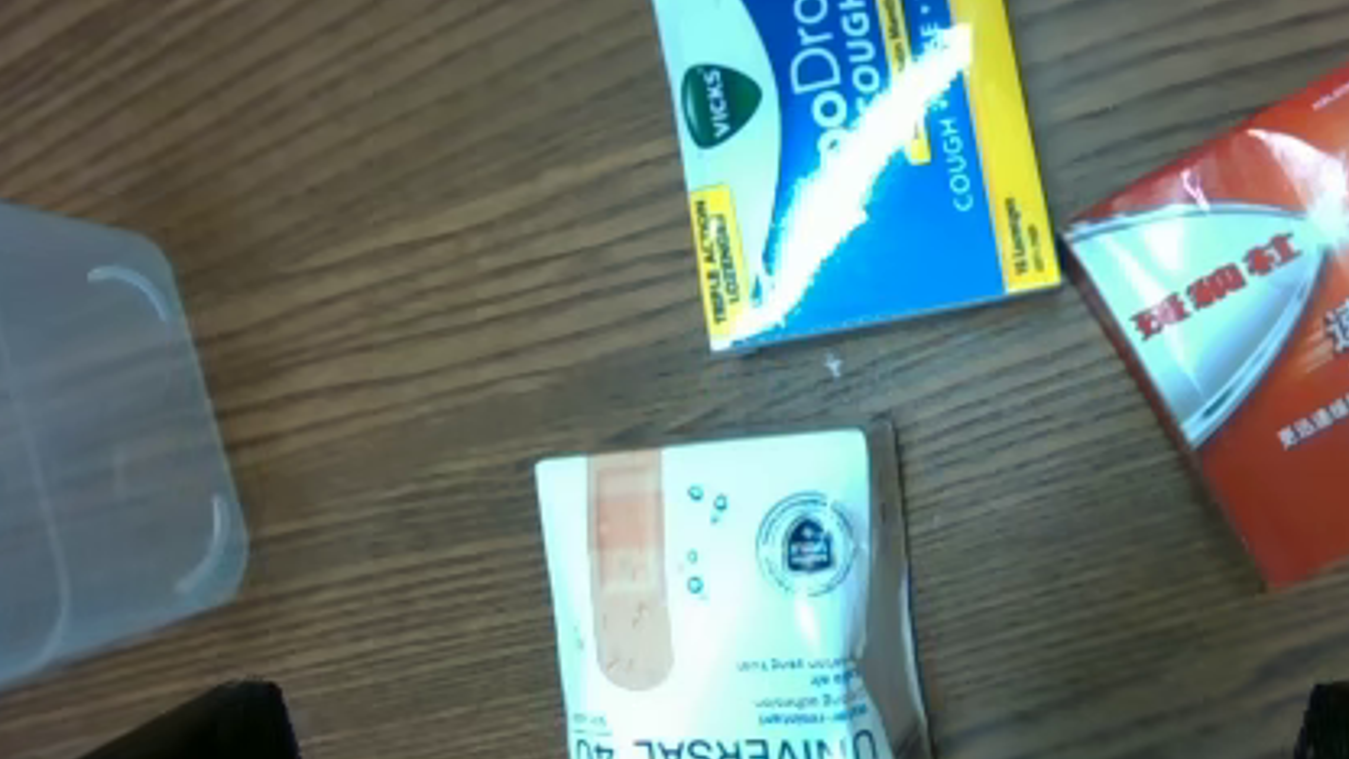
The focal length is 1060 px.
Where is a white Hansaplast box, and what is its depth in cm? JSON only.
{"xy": [721, 669], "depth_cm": 22.7}
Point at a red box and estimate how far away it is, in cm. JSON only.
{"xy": [1337, 309], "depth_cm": 21.2}
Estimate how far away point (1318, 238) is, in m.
0.213
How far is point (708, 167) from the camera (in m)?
0.244
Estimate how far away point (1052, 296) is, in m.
0.256
